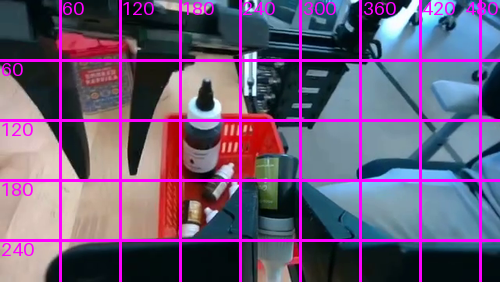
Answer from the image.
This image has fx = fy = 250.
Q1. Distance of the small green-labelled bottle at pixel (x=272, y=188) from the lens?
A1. 9.4 centimetres

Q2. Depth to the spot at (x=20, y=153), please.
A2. 25.1 centimetres

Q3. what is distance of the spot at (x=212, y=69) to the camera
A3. 40.3 centimetres

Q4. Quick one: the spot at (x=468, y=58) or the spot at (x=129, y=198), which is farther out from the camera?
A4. the spot at (x=468, y=58)

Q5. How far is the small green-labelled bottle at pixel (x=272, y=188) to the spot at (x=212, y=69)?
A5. 34.5 centimetres

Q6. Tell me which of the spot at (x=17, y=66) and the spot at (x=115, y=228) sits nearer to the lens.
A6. the spot at (x=17, y=66)

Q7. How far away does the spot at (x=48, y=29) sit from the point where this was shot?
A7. 11.9 centimetres

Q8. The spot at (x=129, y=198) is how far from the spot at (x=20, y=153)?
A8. 12.1 centimetres

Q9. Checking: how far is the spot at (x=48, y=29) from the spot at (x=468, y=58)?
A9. 384.0 centimetres

